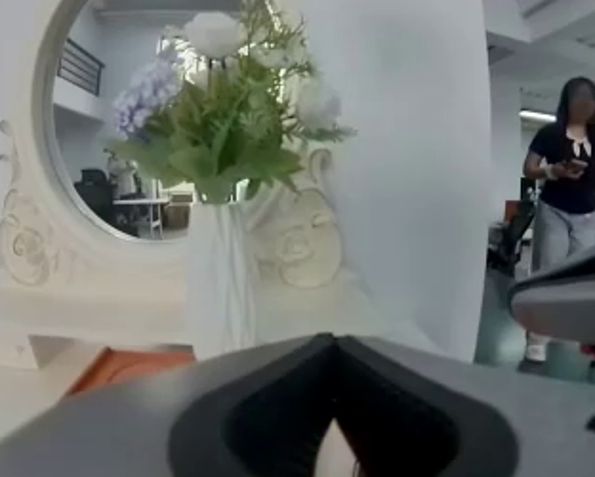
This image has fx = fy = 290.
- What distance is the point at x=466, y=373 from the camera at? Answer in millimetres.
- Approx. 70 mm.
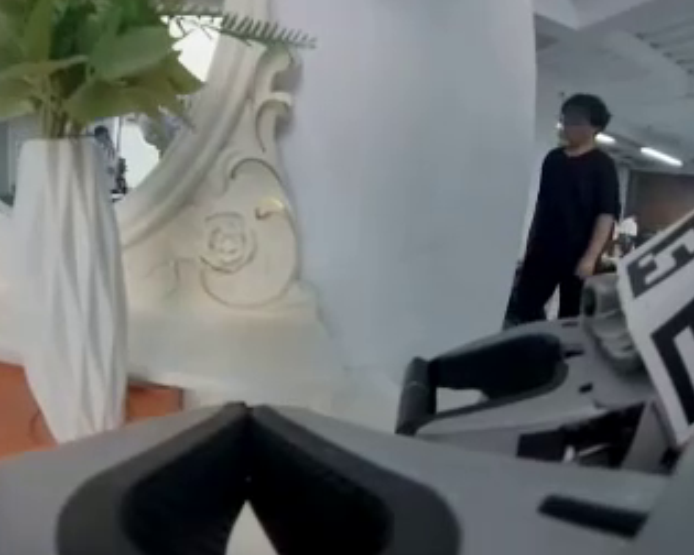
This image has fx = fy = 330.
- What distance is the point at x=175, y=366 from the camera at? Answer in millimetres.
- Approx. 268 mm.
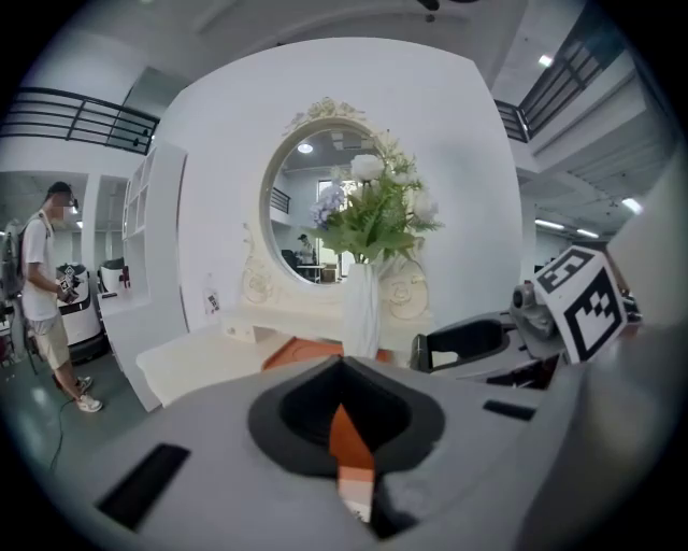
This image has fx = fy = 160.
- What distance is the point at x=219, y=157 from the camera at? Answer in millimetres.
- Approx. 649 mm.
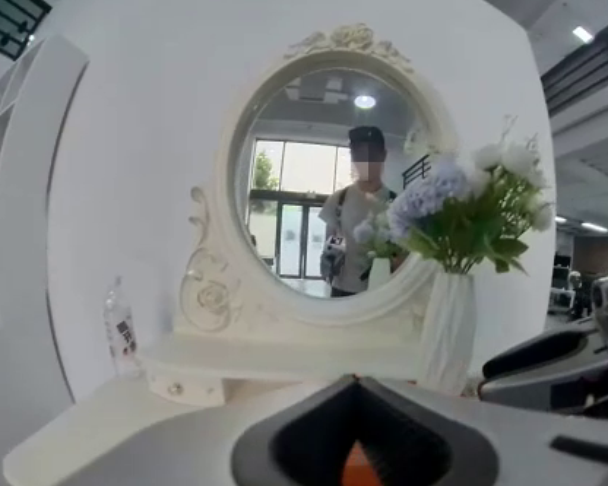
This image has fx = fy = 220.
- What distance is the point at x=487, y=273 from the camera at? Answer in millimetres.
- Approx. 440 mm.
